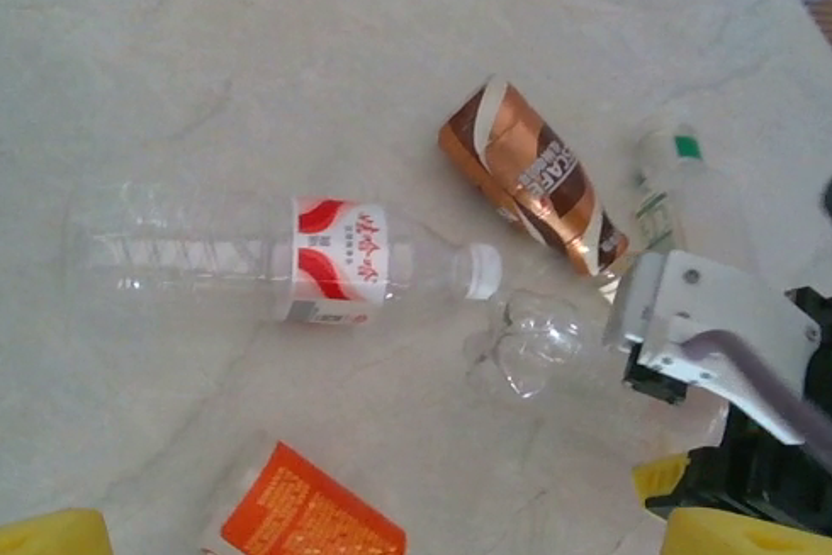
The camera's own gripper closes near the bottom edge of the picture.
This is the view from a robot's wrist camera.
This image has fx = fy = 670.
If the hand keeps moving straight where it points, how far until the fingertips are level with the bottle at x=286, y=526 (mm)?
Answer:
It's 144 mm.
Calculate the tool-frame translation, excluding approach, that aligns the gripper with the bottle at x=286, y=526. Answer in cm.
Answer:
Shift 4.1 cm to the left and 14.2 cm down.
